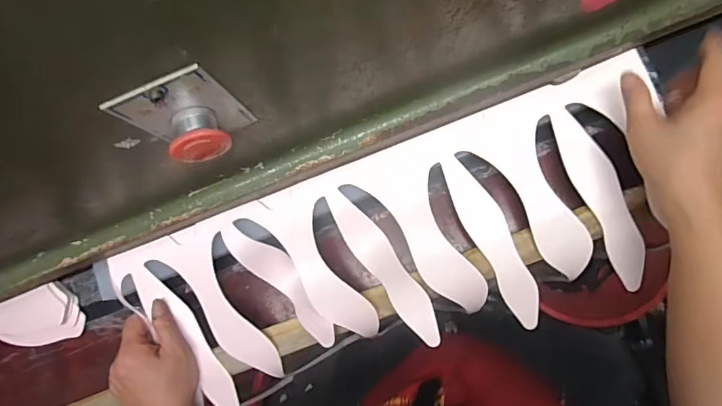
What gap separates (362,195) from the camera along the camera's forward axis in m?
0.455

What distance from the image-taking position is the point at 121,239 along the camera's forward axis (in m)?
0.437

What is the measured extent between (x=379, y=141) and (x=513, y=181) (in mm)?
134

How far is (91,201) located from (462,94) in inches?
15.43

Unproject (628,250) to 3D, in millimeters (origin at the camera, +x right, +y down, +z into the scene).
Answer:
(246, 44, 419)

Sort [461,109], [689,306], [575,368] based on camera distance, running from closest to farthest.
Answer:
[689,306] → [461,109] → [575,368]

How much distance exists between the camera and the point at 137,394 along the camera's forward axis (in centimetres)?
41.5

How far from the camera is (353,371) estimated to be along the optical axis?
126.7 centimetres

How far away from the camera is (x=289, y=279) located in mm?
458

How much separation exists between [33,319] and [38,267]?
88 mm

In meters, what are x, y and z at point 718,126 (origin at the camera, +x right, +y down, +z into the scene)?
(0.258, -0.055, 0.332)

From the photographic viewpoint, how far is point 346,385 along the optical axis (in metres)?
1.263

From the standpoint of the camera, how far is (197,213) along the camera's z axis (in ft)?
1.415

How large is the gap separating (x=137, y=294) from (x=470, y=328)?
936mm

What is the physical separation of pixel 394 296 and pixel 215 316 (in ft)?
0.593

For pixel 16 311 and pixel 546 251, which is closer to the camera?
pixel 546 251

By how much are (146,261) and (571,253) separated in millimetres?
424

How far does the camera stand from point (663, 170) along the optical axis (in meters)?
0.353

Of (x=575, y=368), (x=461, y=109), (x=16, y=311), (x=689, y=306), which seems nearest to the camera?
(x=689, y=306)

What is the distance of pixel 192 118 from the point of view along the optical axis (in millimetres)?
284

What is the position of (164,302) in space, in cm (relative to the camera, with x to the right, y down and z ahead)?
(-20.0, 10.1, 45.0)

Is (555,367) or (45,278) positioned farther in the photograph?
(555,367)

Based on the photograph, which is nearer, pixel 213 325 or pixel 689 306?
pixel 689 306
